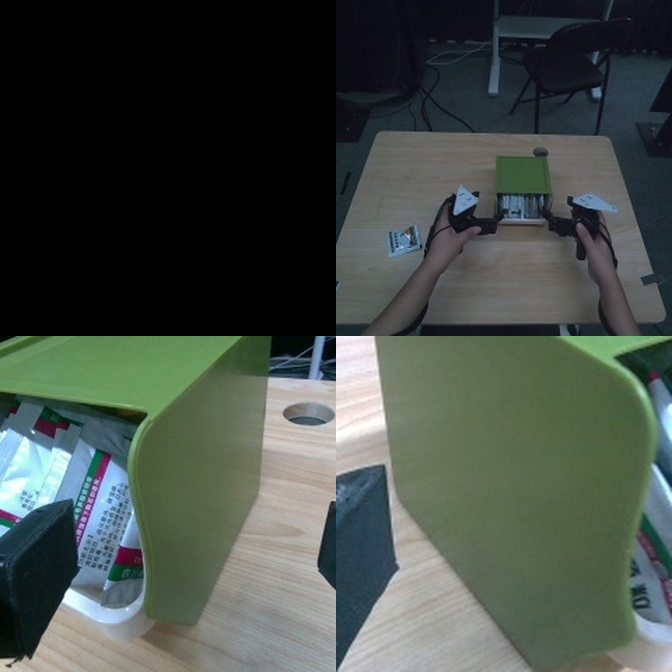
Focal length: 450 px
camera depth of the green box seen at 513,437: 12.3 cm
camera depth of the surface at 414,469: 19.9 cm
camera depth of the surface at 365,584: 8.7 cm
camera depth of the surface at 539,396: 10.6 cm
